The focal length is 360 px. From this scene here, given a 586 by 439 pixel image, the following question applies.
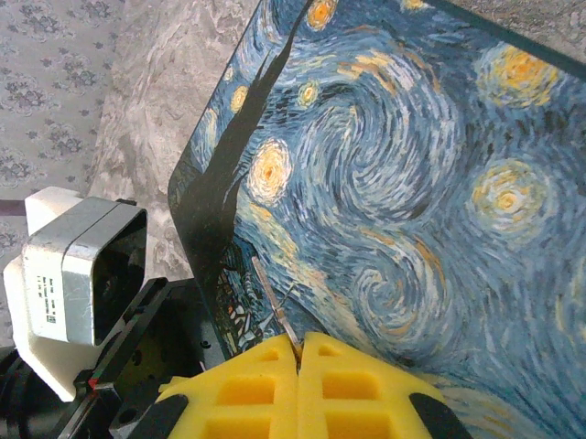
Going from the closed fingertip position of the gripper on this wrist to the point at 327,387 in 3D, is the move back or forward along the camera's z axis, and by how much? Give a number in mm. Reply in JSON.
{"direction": "back", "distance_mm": 23}

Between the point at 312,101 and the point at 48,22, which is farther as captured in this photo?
the point at 48,22

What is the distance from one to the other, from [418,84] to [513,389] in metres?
0.07

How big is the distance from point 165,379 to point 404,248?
0.361 feet

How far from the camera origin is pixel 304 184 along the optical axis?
0.11m

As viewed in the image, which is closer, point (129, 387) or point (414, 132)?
point (414, 132)

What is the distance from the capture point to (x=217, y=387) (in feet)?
0.23

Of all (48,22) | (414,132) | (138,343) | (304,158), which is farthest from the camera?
(48,22)

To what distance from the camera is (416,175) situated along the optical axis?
85 mm

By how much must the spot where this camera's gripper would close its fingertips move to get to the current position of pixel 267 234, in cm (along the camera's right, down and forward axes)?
(-1.0, -3.0, 2.7)

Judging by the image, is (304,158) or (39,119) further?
(39,119)

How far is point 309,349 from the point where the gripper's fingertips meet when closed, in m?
0.01

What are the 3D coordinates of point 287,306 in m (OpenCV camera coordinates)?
(-0.002, 0.027, 0.110)

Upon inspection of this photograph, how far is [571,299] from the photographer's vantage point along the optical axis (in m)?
0.06

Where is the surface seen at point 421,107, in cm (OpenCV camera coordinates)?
(3.1, -2.7, 8.6)

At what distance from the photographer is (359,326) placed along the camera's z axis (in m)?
0.09

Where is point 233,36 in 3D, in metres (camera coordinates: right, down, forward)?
(-0.051, -0.155, 0.300)

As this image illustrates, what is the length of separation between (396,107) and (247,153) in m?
0.06

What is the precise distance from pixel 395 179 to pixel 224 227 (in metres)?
0.07

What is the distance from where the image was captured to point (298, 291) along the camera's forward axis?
108mm

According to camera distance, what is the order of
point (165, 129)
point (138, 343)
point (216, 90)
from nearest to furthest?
point (138, 343) < point (216, 90) < point (165, 129)

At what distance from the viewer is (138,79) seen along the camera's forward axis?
0.46 m

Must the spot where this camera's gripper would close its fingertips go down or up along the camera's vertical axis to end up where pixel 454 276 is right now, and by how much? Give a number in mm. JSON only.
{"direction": "up", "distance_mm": 23}

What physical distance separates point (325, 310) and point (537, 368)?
51mm

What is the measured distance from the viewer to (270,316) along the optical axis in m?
0.12

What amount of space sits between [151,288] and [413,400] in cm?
14.0

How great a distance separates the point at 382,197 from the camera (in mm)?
91
